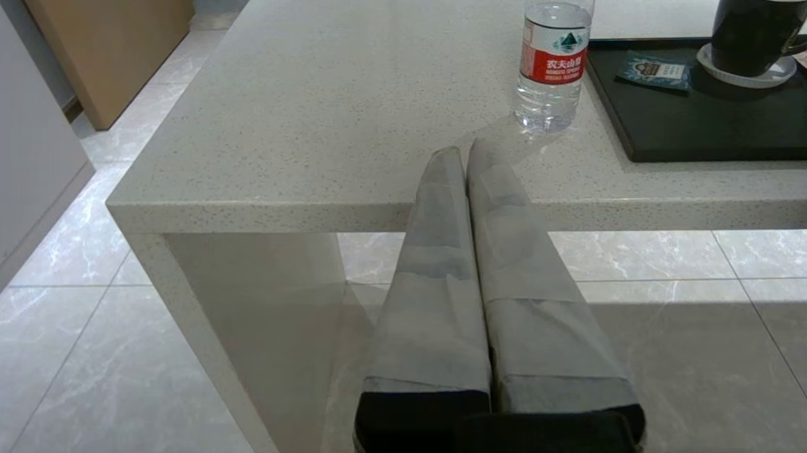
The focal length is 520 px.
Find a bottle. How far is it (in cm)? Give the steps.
Location: (556, 20)
Opposite edges: (524, 14), (591, 24)
Span in pixels = sqrt((591 - 524)^2 + (24 - 14)^2) = 68 px
Physical span ≈ 6.1 cm
Depth = focal length * physical span / span in pixels = 520 * 6.1 / 68 = 46.6 cm
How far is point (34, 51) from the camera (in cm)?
192.3
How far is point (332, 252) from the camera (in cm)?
129.4
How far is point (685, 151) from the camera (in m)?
0.495
